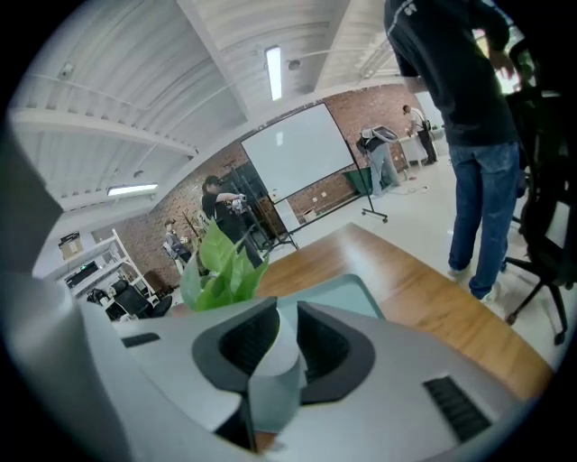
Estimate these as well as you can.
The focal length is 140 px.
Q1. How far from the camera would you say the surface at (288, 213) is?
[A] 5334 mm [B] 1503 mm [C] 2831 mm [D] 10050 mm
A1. C

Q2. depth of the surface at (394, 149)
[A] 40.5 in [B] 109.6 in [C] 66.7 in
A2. B

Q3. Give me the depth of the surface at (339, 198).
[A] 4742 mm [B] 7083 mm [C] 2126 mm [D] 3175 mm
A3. D

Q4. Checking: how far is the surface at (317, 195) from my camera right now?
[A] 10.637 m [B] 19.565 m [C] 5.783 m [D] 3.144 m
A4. D

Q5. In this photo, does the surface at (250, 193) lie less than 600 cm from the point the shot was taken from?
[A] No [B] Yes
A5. B

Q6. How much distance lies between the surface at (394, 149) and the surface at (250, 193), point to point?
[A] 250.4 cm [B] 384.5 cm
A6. B

